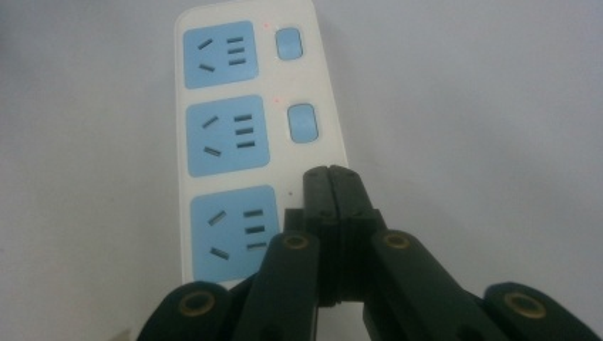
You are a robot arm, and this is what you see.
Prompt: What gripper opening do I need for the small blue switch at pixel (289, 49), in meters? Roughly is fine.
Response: 0.01

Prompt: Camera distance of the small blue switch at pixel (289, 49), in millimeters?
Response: 144

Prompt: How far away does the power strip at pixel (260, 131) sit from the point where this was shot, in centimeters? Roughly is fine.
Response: 13

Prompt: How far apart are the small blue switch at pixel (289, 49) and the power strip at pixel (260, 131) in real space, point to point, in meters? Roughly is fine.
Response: 0.04

